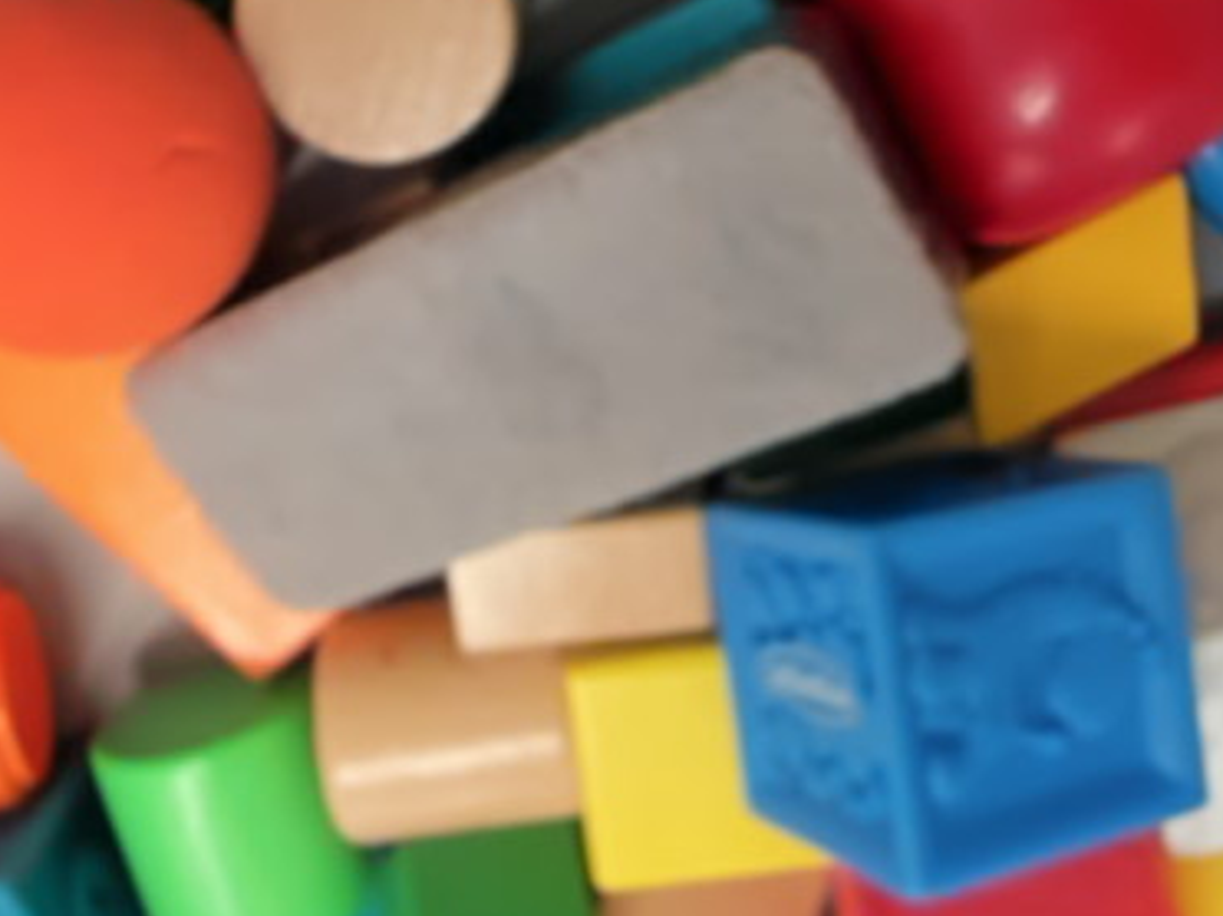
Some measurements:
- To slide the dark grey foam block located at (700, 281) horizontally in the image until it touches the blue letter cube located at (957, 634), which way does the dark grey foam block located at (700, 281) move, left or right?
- Right
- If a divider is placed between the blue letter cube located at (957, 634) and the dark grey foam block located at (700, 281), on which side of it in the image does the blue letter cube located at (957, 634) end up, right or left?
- Right
